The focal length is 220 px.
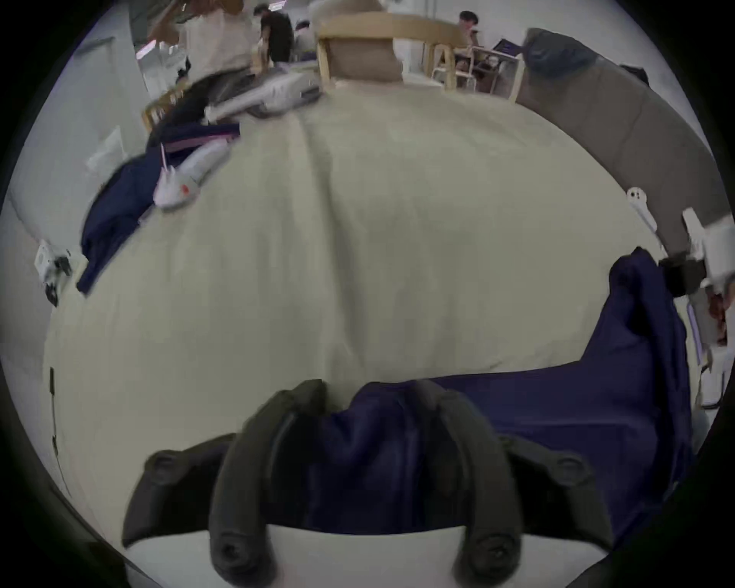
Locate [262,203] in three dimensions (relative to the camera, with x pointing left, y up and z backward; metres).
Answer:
(0.093, 0.080, -0.167)

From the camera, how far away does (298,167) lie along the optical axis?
0.188 metres

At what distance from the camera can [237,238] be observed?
151 millimetres

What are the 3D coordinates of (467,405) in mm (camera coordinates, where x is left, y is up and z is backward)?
(-41, -45, -75)

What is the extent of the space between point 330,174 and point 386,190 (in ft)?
0.183

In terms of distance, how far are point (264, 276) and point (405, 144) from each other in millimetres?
205

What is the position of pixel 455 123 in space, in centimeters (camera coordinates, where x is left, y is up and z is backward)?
(-13.2, 26.0, -24.6)

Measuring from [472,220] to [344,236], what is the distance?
0.102m

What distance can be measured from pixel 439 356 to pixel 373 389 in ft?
0.132

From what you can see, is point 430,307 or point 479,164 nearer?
point 430,307

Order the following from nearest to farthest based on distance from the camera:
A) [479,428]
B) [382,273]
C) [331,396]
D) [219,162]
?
1. [479,428]
2. [331,396]
3. [382,273]
4. [219,162]

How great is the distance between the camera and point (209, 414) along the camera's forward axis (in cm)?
9.8

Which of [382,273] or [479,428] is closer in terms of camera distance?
[479,428]

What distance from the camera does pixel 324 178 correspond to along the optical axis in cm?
17.7

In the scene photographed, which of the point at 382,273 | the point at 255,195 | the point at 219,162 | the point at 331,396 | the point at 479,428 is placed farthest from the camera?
the point at 219,162

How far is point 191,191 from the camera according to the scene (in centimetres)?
19.1

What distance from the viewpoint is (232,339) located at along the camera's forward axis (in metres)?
0.118

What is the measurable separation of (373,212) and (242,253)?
10.4 cm

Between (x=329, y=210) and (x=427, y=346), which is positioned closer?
(x=427, y=346)

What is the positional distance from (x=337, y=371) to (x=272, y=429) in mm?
52

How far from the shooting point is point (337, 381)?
109 millimetres

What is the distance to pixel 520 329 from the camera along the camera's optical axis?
0.390 feet

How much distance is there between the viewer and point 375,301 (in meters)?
0.128
